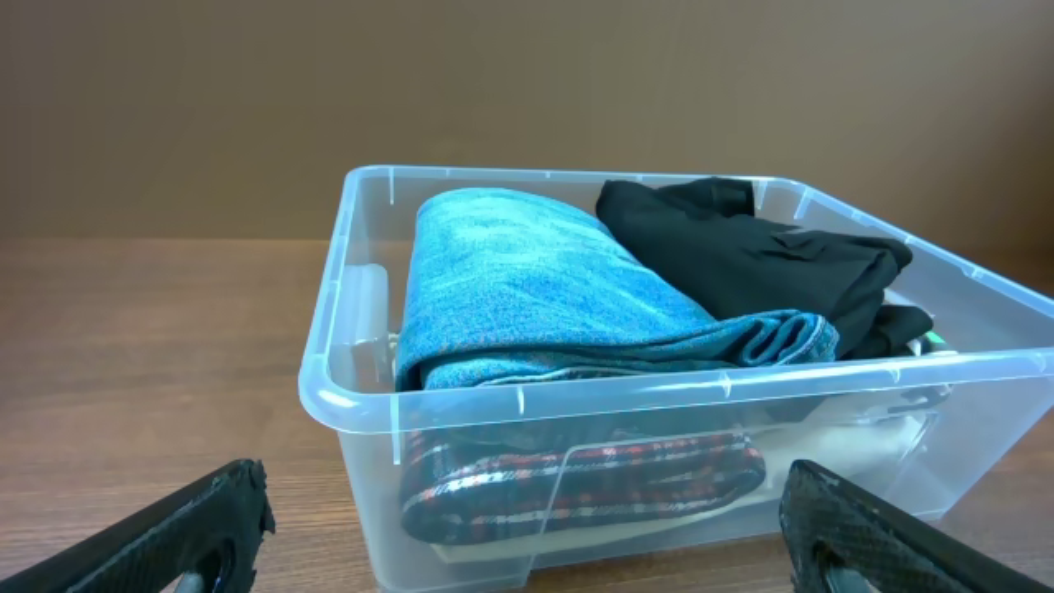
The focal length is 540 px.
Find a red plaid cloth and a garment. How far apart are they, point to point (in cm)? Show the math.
Red plaid cloth: at (478, 493), depth: about 20.1 cm
Garment: at (751, 264), depth: about 29.3 cm
Difference in the image plane: about 16.9 cm
Depth difference = 29.3 - 20.1 = 9.2 cm
Distance = sqrt(difference in the image plane^2 + depth difference^2) = sqrt(16.9^2 + 9.2^2) = 19.2 cm
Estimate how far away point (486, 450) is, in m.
0.19
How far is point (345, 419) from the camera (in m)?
0.16
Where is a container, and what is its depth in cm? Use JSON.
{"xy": [919, 419], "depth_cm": 24.9}
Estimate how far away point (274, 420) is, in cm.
34.8
